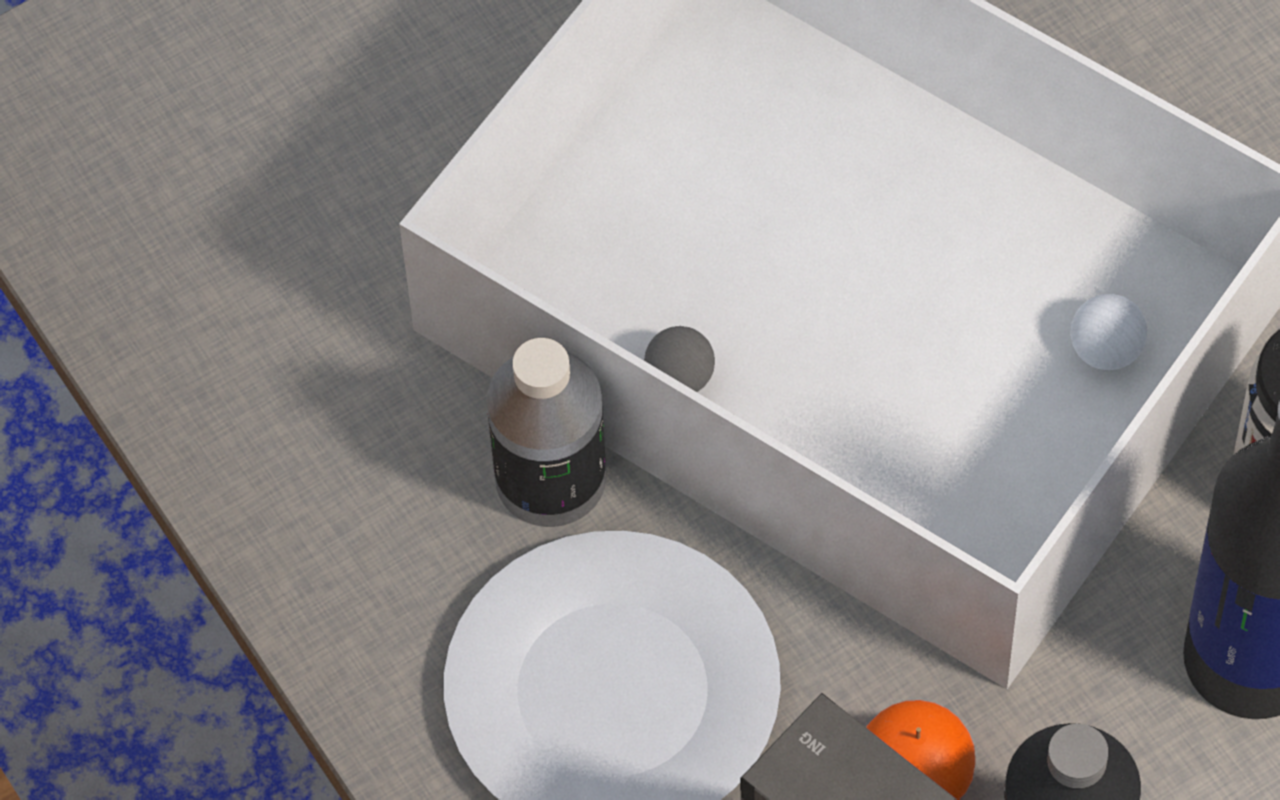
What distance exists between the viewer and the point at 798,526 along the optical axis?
2.49 metres

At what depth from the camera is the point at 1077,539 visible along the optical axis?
244.7 centimetres

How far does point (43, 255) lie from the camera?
263.5 cm

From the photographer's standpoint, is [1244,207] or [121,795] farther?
[121,795]

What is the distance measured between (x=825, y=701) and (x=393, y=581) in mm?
329

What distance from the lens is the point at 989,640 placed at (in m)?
2.46

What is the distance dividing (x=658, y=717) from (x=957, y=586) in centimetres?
18.4

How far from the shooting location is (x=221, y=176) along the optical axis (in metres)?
2.66

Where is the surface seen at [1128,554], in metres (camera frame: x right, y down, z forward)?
(0.270, 0.085, 2.530)

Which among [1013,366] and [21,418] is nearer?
[1013,366]

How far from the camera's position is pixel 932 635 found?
249.8 cm

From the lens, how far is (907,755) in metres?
2.41

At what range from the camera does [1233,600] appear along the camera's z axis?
2371 millimetres

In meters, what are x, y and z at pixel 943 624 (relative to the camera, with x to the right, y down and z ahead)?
(0.164, 0.122, 2.477)

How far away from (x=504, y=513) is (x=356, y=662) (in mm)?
121

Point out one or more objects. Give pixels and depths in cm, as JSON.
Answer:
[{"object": "bottle", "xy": [547, 435], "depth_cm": 246.0}, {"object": "ball", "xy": [1108, 332], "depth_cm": 254.8}]

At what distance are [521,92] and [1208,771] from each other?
53.1cm

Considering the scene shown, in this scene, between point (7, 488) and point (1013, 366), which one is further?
point (7, 488)
